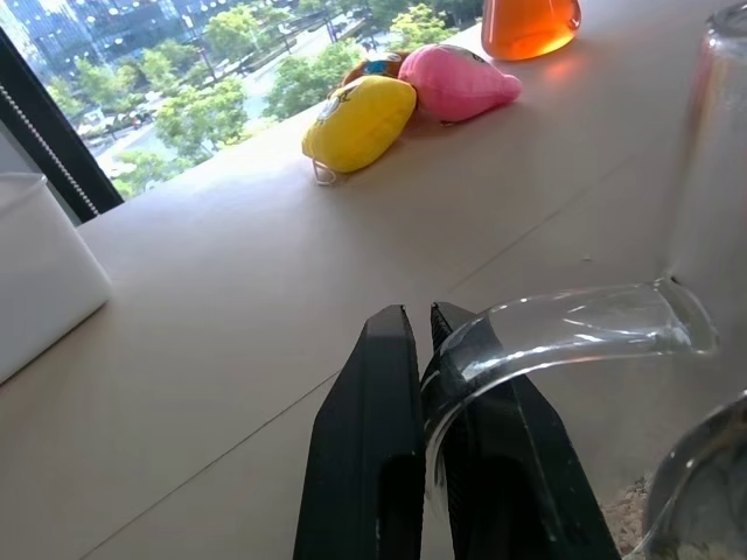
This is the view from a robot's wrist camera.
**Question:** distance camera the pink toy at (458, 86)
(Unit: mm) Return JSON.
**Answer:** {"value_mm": 367}

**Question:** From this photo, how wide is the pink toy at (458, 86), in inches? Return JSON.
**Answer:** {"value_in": 2.2}

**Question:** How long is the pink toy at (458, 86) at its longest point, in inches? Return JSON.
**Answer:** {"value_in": 3.2}

